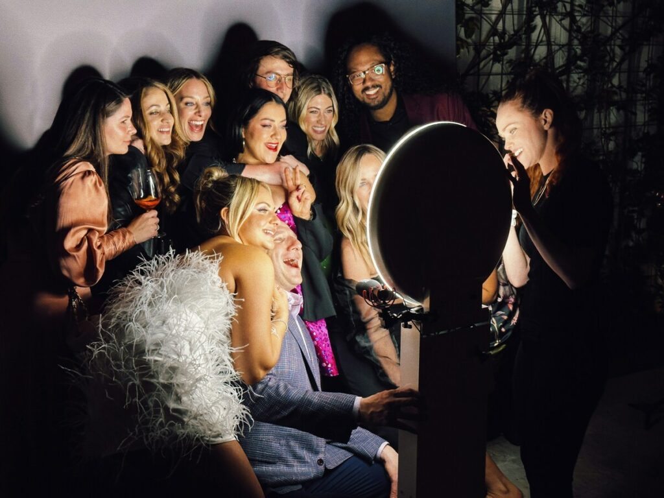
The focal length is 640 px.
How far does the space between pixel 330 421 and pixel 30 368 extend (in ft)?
3.09

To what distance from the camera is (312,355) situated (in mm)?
2469

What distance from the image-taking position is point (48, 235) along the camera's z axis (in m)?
1.85

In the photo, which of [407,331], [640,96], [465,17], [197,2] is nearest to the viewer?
[407,331]

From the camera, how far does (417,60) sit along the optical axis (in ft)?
9.39

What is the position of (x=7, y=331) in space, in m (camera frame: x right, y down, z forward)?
(-0.94, 0.24, 1.85)

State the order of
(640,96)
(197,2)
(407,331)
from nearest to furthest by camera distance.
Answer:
(407,331) < (197,2) < (640,96)

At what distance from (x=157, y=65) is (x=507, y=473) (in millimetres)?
2672

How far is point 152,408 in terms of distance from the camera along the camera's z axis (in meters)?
1.87

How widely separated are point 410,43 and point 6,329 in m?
1.98

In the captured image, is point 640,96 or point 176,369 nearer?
point 176,369

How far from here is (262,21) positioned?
2309 mm

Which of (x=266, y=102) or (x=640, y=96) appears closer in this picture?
(x=266, y=102)

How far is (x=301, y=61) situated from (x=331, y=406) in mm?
1287

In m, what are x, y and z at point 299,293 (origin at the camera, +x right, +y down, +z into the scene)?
(-0.13, 0.18, 2.52)

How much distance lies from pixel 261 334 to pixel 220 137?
70cm

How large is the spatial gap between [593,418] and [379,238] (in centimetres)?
291

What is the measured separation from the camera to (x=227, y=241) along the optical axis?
2197 millimetres

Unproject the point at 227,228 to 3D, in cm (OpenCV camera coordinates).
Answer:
(-36, -7, 221)

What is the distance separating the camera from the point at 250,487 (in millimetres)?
1983

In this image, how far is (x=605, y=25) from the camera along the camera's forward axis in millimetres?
4016

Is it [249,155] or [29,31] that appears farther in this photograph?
[249,155]

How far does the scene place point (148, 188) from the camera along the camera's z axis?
6.68 feet
